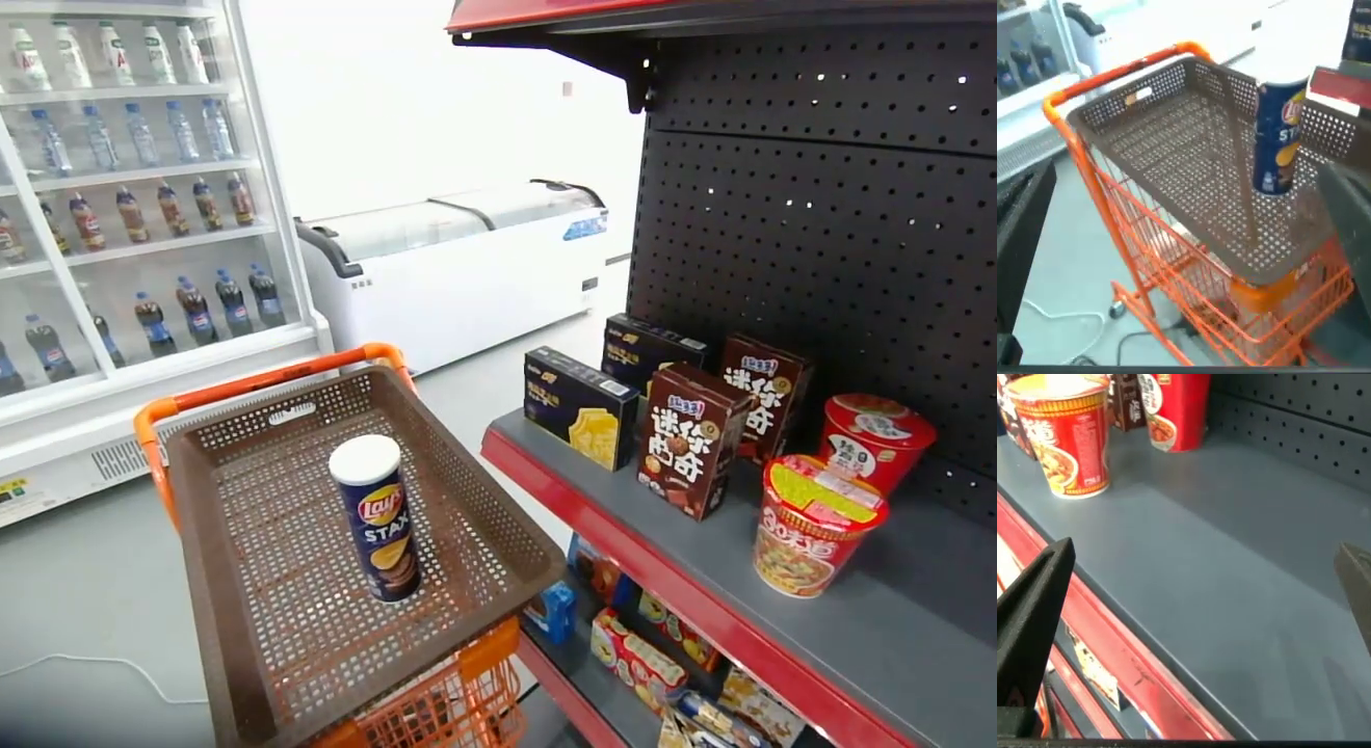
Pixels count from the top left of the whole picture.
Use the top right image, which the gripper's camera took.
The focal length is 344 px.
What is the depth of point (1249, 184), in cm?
58.2
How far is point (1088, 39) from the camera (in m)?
1.623
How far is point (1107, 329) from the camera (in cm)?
111.2
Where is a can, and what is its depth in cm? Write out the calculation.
Position in the image: (1281, 135)
Edge pixels: (1256, 132), (1298, 138)
Apparent span = √((1298 − 1256)² + (138 − 132)²) = 42 px
True span ≈ 5.7 cm
Depth = focal length × true span / apparent span = 344 × 5.7 / 42 = 46.7 cm
